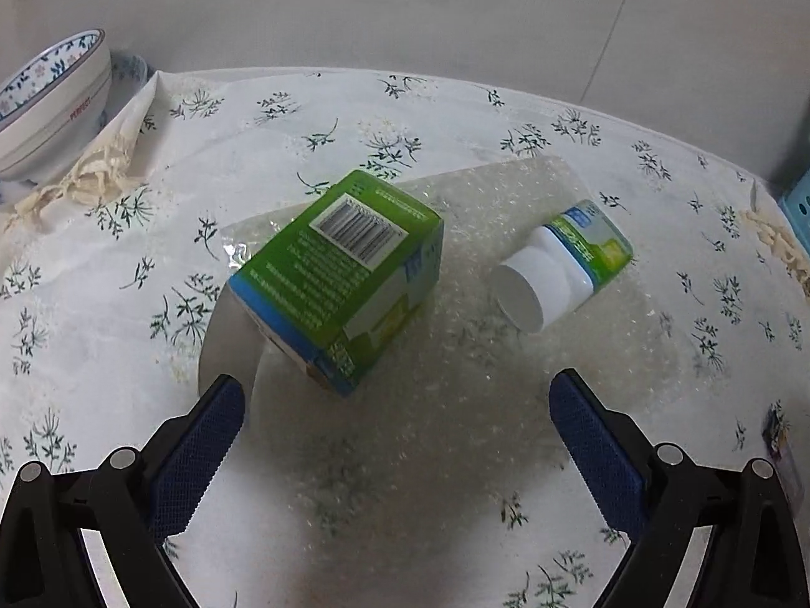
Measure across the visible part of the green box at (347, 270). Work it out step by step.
Real size ≈ 7.6 cm
Edge pixels: (279, 347), (413, 197)
Size in pixels = sqrt((413 - 279)^2 + (347 - 197)^2) = 201 px
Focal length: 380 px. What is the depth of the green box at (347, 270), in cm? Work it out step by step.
Distance from the camera = focal length * real size / size in pixels = 380 * 7.6 / 201 = 14.4 cm
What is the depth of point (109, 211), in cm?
19.6
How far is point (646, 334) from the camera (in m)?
0.190
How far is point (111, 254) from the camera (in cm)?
18.6
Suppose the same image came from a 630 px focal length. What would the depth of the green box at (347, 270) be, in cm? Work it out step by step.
Distance from the camera = focal length * real size / size in pixels = 630 * 7.6 / 201 = 23.8 cm
